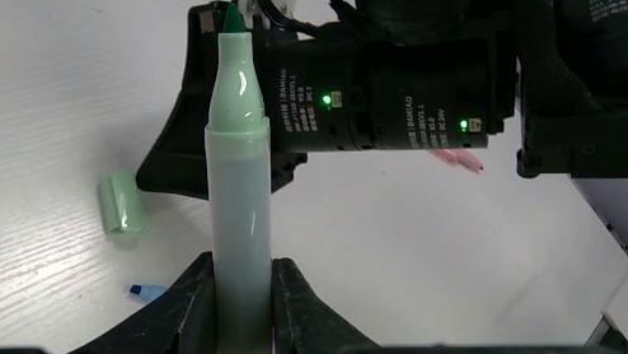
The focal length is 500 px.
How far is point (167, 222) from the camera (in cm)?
32.5
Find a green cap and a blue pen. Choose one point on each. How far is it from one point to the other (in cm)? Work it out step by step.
Green cap: at (120, 204), depth ≈ 30.8 cm
Blue pen: at (140, 289), depth ≈ 29.2 cm
Difference across the image ≈ 5.3 cm
Depth difference = 30.8 − 29.2 = 1.6 cm
Total distance = √(difference across the image² + depth difference²) = √(5.3² + 1.6²) = 5.5 cm
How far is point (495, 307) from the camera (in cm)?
43.7
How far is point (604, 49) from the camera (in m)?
0.17
